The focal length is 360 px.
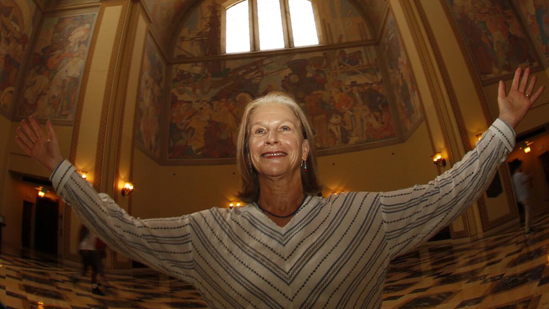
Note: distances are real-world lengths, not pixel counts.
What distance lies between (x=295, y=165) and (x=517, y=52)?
12.1 m

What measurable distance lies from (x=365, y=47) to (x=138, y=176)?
1082 centimetres

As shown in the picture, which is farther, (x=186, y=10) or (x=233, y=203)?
(x=186, y=10)

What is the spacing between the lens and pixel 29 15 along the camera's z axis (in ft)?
38.7

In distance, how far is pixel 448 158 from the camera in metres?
10.6

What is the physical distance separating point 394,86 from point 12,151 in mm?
13323

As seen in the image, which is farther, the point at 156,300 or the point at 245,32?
the point at 245,32

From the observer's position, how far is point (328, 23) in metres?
16.6

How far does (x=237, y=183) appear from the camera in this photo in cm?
1480

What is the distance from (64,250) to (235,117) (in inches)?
325

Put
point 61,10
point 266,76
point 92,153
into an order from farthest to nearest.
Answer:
point 266,76 → point 61,10 → point 92,153

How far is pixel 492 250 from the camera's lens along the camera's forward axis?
5.95 meters

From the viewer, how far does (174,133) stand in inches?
600

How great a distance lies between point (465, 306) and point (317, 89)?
1341cm

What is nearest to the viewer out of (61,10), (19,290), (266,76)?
(19,290)

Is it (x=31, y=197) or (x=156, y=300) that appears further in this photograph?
(x=31, y=197)

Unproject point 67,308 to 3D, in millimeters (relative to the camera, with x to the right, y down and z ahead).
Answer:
(-2125, 1581, 3717)

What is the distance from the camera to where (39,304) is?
364cm

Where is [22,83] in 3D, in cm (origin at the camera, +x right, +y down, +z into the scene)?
(-802, -227, 1150)

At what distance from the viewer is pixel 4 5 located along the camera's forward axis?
10.4m

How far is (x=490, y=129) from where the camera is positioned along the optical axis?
1129 mm

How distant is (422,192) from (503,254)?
488cm

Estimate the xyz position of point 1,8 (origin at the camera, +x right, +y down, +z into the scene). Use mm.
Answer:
(-7771, -4143, 10289)
